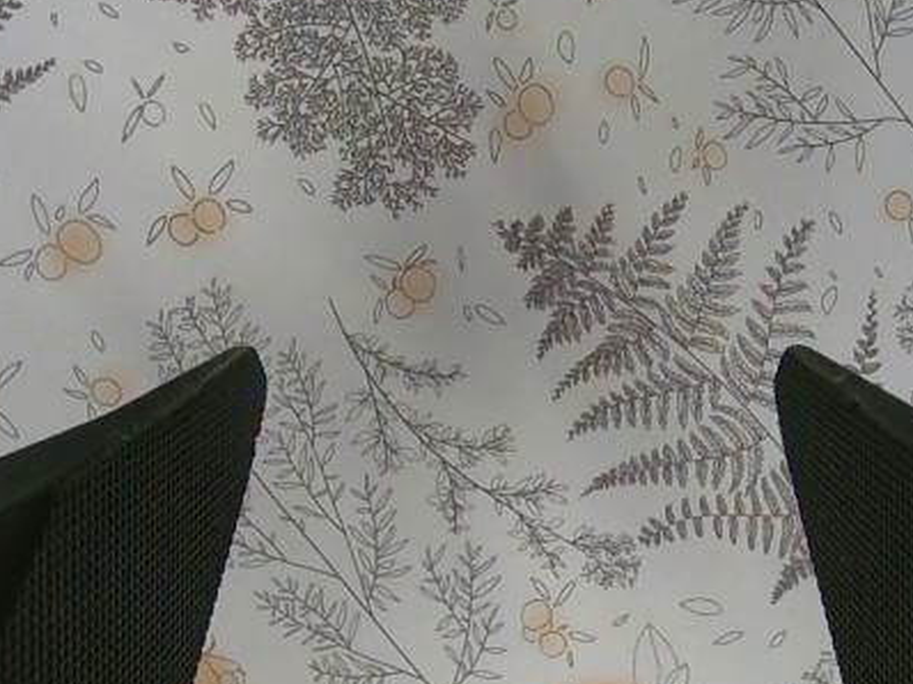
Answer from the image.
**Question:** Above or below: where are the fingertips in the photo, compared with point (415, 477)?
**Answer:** Above

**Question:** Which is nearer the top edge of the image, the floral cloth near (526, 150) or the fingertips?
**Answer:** The floral cloth near (526, 150)

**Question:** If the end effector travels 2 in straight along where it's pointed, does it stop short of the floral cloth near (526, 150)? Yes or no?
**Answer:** Yes

